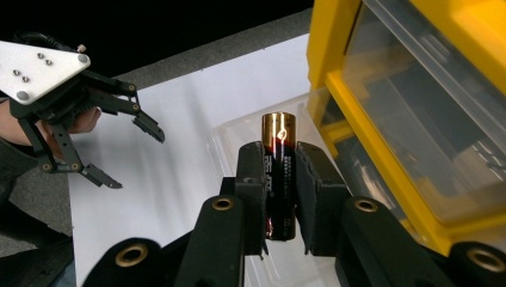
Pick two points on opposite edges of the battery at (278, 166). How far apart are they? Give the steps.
True size: about 4.8 cm
Edges: (278, 113), (278, 239)
Size in the image = 239 - 113 = 126 px
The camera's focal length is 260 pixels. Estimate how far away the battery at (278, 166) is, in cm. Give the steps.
Distance from the camera = focal length * true size / size in the image = 260 * 4.8 / 126 = 9.9 cm
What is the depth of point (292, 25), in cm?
129.6
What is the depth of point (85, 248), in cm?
35.0
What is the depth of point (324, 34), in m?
0.170
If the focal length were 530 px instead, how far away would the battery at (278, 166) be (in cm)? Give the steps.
Distance from the camera = focal length * true size / size in the image = 530 * 4.8 / 126 = 20.2 cm
